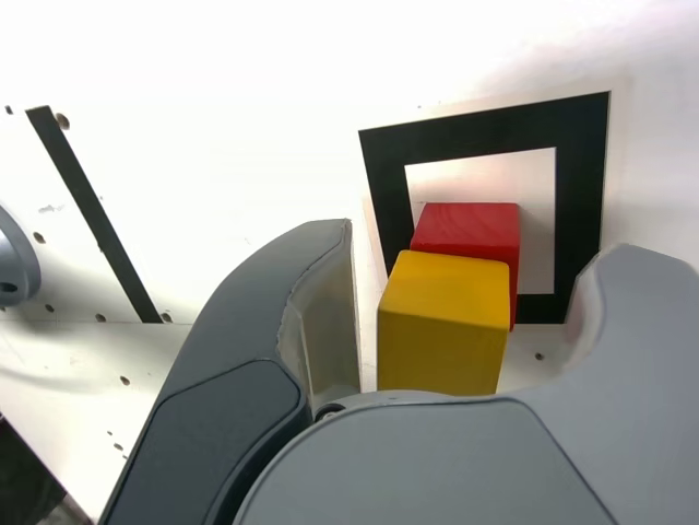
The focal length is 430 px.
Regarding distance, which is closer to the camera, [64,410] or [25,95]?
[25,95]

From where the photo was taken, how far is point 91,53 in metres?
0.208

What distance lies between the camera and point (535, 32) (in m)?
0.152

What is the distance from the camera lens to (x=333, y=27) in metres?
0.170

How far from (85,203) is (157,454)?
9.81 inches

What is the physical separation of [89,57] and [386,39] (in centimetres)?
15.1

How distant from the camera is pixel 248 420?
0.215 ft

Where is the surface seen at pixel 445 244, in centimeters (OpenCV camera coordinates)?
(3.8, -0.7, 16.4)

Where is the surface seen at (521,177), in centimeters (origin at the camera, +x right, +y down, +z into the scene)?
(7.4, -3.6, 17.9)

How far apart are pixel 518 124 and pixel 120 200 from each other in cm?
22.0

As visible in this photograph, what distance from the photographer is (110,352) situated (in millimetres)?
339

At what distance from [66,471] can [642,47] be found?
0.653m

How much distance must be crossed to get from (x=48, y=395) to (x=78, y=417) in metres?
0.035

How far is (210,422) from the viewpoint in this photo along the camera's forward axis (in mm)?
66

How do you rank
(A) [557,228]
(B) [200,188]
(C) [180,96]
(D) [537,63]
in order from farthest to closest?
(B) [200,188] → (C) [180,96] → (A) [557,228] → (D) [537,63]

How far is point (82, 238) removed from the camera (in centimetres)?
28.0

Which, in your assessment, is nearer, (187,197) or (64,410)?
(187,197)

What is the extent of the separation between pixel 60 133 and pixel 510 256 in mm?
248

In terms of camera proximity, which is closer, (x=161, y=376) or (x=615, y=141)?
(x=615, y=141)

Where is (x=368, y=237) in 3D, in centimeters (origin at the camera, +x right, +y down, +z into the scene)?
(1.1, -1.3, 21.5)

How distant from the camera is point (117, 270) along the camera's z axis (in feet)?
0.936

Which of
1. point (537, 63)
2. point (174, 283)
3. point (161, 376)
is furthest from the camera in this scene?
point (161, 376)

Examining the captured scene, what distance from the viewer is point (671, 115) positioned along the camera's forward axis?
0.152 metres
